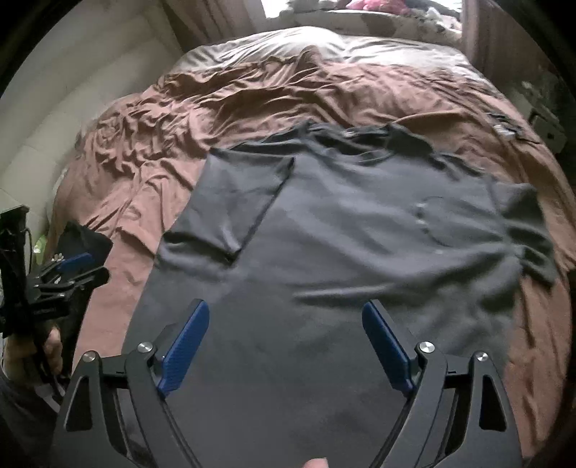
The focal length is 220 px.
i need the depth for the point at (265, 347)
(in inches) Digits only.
9.6
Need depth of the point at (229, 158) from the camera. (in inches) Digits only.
17.0
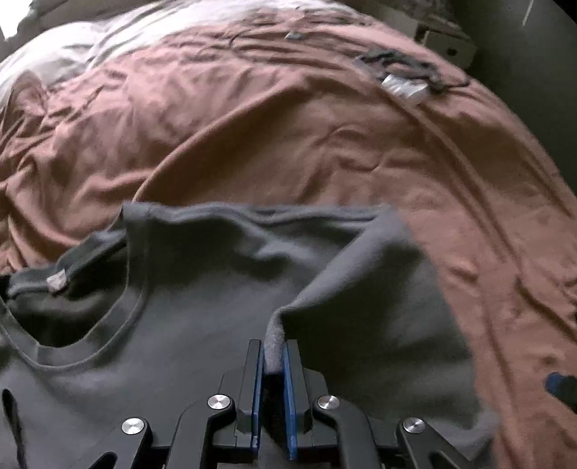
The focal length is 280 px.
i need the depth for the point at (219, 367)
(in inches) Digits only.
6.4
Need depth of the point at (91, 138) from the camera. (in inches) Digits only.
9.2
